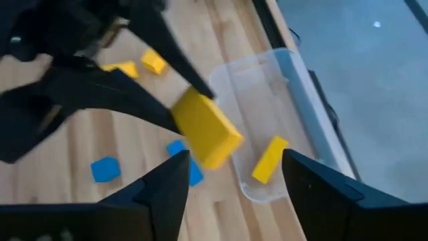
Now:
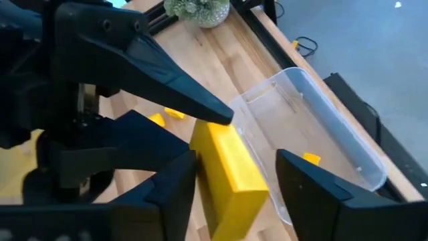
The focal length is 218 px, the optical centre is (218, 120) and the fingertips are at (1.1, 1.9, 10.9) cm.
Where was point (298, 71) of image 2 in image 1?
[288, 54]
